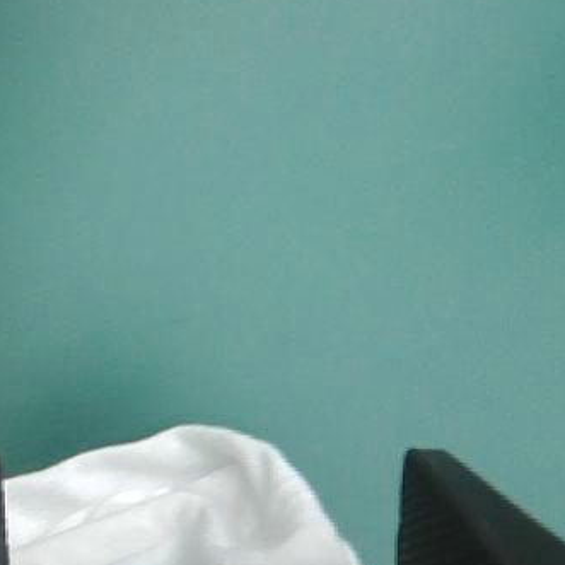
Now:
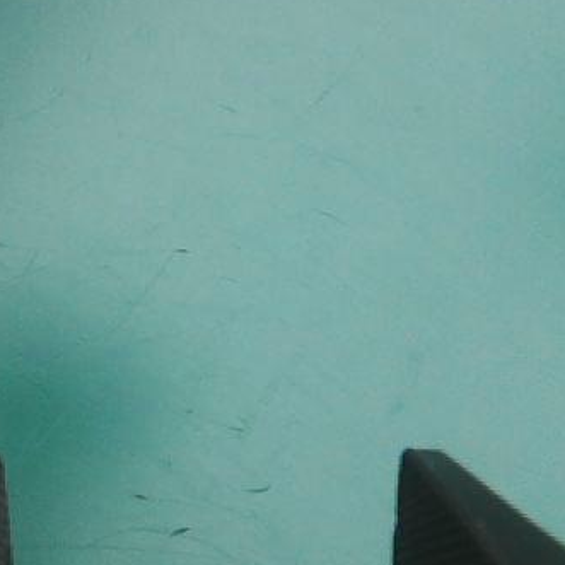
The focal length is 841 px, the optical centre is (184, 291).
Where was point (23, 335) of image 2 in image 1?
out of view
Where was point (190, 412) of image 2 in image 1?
out of view
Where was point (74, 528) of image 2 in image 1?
out of view
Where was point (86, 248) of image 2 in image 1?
out of view
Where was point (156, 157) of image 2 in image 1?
out of view
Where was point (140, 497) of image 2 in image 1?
out of view
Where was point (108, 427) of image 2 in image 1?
out of view
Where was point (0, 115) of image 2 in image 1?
out of view
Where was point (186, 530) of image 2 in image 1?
out of view
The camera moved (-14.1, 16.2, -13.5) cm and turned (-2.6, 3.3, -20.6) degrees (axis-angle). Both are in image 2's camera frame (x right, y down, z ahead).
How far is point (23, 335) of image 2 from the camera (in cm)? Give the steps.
Match in image 1: out of view, so can't triangulate
Depth ≈ 29.9 cm
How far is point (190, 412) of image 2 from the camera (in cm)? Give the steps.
Match in image 1: out of view, so can't triangulate
Depth ≈ 31.0 cm
